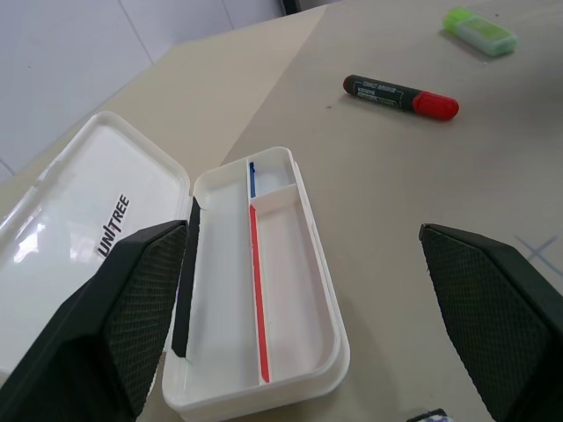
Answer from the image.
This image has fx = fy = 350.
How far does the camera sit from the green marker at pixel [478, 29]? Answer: ~346 mm
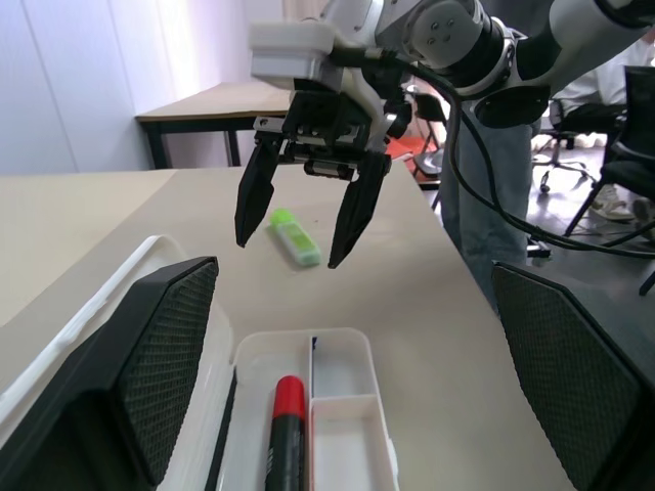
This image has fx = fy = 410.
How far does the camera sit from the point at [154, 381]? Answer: ~66 mm
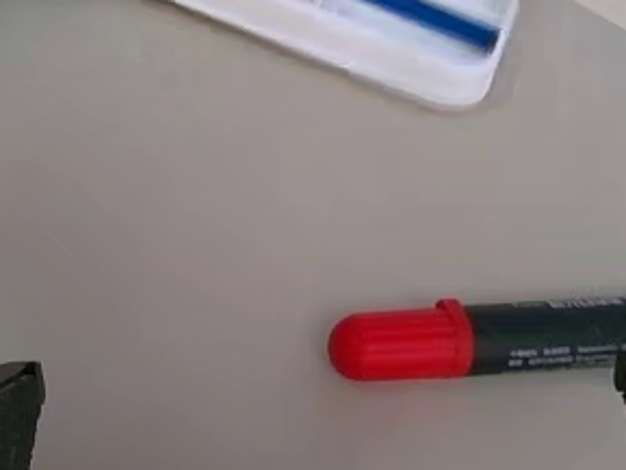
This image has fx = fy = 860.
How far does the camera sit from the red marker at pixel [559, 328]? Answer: ~208 mm
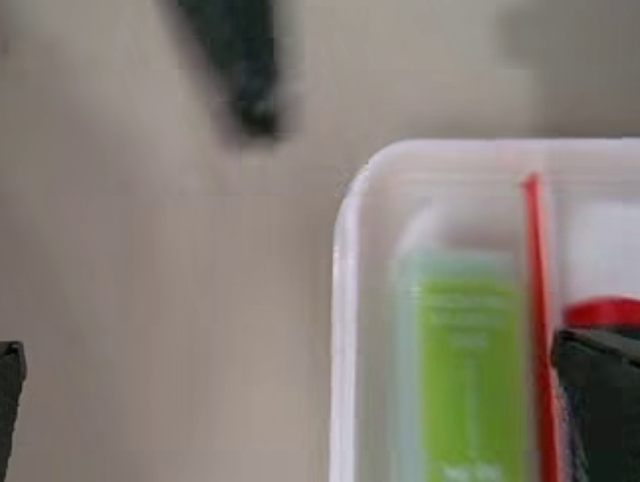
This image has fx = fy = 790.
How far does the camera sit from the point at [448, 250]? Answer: ~156 mm
